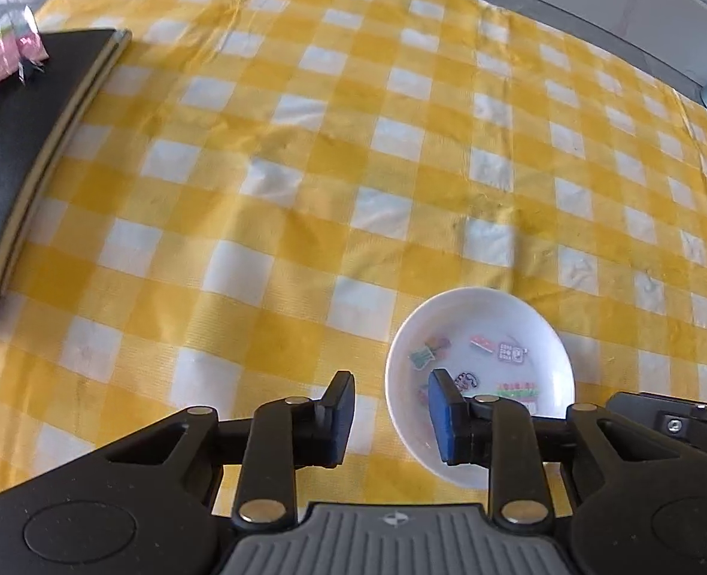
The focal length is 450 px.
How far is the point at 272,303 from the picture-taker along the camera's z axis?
20.8 cm

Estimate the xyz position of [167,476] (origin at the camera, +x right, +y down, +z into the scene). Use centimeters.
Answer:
(-3.2, 3.2, 6.7)

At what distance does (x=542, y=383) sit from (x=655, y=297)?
122mm

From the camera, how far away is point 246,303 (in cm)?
20.6

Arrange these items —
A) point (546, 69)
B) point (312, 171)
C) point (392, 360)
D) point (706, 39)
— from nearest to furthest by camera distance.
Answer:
point (392, 360), point (312, 171), point (546, 69), point (706, 39)

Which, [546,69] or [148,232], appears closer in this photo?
[148,232]

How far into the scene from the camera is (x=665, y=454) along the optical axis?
0.067 metres

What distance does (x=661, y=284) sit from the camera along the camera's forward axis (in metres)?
0.256

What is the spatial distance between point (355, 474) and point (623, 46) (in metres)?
1.598

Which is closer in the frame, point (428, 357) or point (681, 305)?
point (428, 357)

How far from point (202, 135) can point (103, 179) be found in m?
0.063

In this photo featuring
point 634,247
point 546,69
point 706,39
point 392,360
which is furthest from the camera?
point 706,39

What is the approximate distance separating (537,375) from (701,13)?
1.620m

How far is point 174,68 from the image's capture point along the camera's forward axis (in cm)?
25.5

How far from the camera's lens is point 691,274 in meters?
0.266

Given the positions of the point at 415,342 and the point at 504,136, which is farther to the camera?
the point at 504,136

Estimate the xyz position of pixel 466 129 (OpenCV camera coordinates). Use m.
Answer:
(0.073, -0.104, 0.274)

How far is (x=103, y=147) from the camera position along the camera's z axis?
22.5 centimetres

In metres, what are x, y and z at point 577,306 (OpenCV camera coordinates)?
(0.130, 0.012, 0.236)

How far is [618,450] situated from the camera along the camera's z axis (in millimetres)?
78

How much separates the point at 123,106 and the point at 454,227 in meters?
0.217

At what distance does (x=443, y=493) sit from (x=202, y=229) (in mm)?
172

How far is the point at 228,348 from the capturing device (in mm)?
196
